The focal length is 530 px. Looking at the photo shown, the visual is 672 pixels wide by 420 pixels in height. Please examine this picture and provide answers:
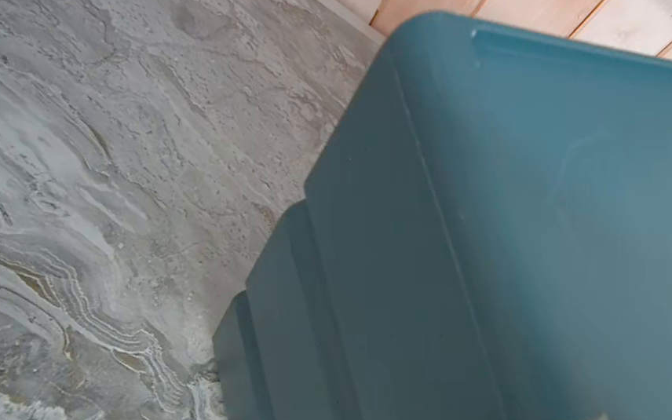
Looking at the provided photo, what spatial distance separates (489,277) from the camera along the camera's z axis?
3.59 inches

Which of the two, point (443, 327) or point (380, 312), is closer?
point (443, 327)

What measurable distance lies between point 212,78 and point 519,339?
31.3cm

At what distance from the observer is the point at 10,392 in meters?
0.255

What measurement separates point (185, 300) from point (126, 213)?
5.3 cm

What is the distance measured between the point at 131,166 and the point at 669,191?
0.275m

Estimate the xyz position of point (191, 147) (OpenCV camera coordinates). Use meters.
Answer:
(-0.078, -0.031, 0.338)

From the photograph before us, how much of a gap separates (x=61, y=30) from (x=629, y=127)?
1.040 ft

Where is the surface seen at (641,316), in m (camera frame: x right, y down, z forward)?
(0.065, 0.021, 0.099)

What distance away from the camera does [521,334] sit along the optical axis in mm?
86

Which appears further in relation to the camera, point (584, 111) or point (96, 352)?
point (96, 352)

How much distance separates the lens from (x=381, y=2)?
18.07 inches

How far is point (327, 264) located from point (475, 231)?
6.5 centimetres

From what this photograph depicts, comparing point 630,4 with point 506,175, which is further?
point 630,4

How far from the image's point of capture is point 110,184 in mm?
313

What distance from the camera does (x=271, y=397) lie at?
0.665 ft

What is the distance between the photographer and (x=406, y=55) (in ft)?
0.367

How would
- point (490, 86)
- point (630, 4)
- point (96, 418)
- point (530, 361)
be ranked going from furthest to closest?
point (630, 4)
point (96, 418)
point (490, 86)
point (530, 361)

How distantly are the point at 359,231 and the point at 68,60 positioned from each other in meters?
0.261

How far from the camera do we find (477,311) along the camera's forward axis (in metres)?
0.092

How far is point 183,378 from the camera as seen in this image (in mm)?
279

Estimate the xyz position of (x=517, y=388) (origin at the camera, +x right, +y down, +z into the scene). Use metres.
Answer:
(0.031, 0.029, 0.084)

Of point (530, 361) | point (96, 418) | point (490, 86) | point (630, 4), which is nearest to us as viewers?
point (530, 361)
